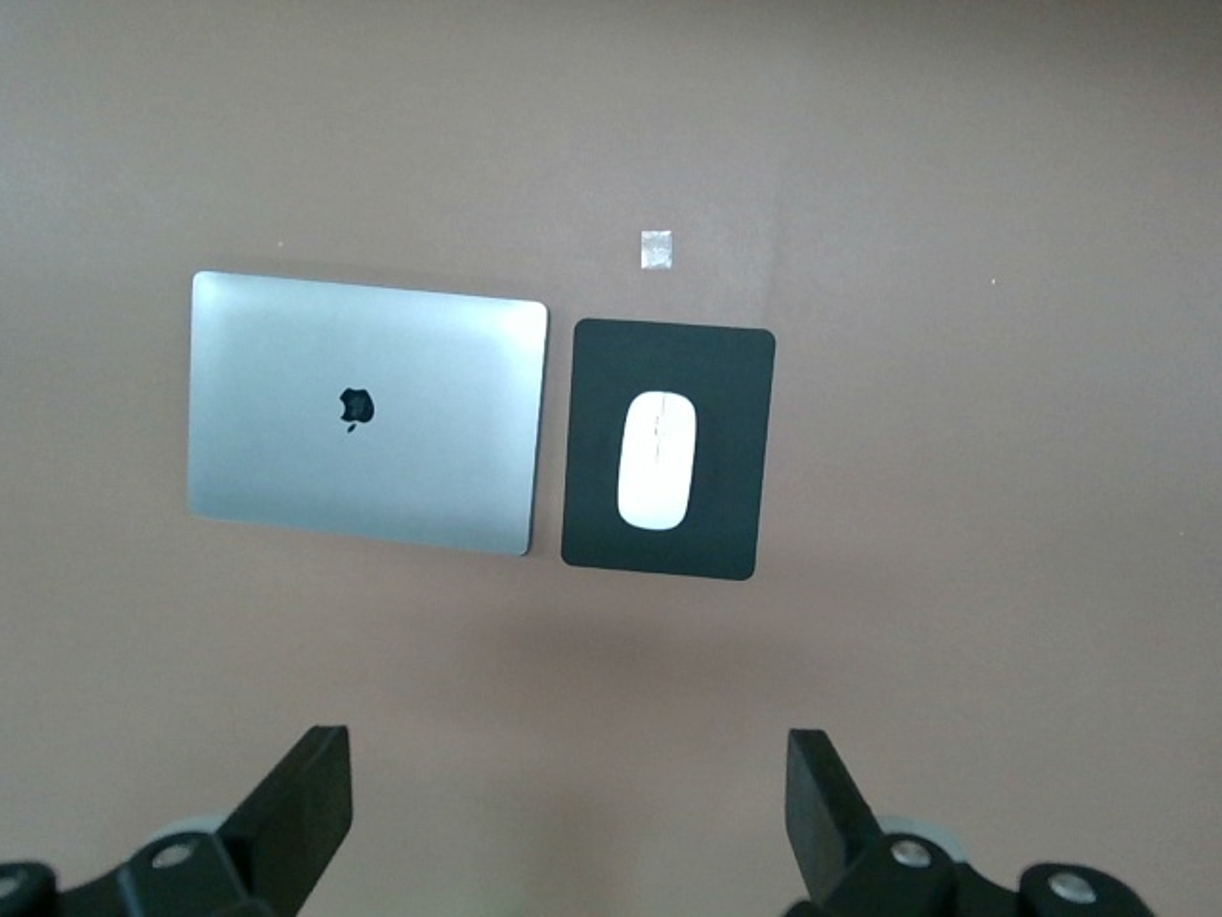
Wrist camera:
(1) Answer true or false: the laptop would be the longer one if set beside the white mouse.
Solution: True.
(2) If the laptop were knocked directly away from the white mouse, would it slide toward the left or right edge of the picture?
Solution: Left.
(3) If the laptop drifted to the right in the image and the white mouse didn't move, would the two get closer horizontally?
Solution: Yes.
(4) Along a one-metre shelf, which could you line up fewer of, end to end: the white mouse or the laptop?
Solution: The laptop.
